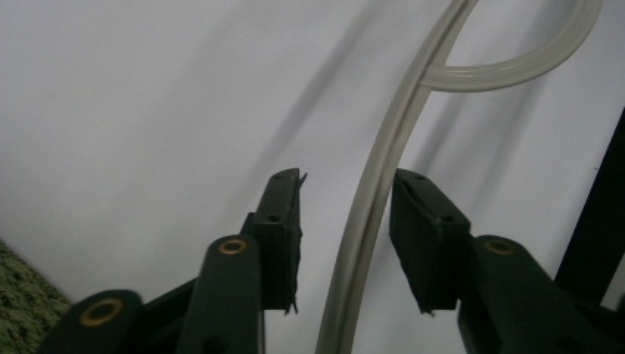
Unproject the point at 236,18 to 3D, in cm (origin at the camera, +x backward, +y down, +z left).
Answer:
(-23.4, -11.7, 5.6)

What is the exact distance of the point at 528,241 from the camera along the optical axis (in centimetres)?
18.0

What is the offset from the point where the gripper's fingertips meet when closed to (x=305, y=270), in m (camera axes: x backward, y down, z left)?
(-0.068, 0.045, 0.014)

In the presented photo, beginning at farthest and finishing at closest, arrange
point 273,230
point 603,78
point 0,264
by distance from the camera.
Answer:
point 603,78 → point 0,264 → point 273,230

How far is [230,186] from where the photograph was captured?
0.197m

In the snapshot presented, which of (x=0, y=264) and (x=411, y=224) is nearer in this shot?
(x=411, y=224)

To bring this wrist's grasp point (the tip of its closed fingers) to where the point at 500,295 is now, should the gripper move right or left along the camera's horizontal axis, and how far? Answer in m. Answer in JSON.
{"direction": "right", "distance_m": 0.024}

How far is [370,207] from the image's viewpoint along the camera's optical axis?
0.089 metres

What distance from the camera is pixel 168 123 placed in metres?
0.212

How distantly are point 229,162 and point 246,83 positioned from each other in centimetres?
5.8

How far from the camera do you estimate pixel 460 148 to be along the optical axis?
197mm

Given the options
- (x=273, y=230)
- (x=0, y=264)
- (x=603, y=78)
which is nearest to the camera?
(x=273, y=230)

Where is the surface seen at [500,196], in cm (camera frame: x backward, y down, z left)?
(-18.8, 1.2, -11.1)

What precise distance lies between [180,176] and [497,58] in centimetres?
22.3

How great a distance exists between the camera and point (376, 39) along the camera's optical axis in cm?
22.3

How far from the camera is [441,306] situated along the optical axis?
76 mm

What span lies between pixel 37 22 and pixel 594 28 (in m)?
0.402

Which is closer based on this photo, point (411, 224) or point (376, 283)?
point (411, 224)

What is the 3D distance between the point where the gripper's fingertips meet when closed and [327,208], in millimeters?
78

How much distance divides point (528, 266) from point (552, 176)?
162 mm

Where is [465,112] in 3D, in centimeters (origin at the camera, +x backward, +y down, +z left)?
(-20.4, -4.1, -9.7)

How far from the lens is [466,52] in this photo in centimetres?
21.6

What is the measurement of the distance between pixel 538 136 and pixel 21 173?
0.332 m

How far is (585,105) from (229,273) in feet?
0.799

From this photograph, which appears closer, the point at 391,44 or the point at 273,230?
the point at 273,230

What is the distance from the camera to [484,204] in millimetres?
187

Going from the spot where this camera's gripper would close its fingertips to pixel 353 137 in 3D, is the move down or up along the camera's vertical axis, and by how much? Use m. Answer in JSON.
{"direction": "up", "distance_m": 0.032}
